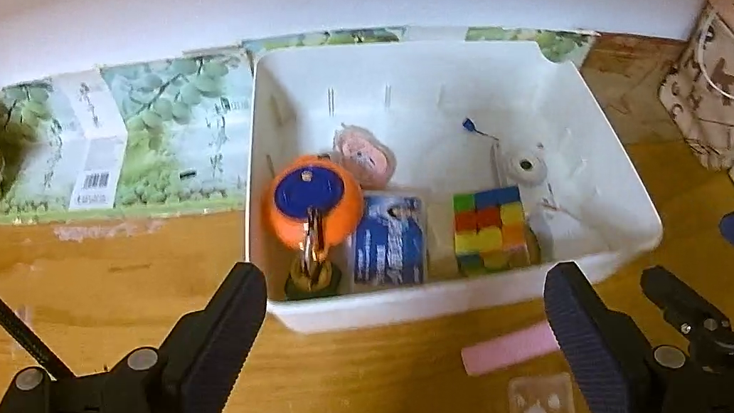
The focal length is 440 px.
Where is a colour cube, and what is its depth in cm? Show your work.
Location: (488, 218)
Endpoints: (454, 236), (526, 225)
Span in pixels = √((526 - 454)² + (236 - 225)²) = 73 px
Actual span ≈ 5.5 cm
Depth = focal length · actual span / span in pixels = 440 · 5.5 / 73 = 33.2 cm
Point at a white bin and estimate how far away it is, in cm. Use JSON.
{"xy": [413, 93], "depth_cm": 45.6}
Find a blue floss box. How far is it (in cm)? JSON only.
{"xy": [390, 251], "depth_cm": 33.0}
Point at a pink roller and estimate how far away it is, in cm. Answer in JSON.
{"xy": [535, 341], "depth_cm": 31.1}
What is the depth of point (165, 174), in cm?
39.1
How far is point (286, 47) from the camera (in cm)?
38.6
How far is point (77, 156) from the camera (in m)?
0.389
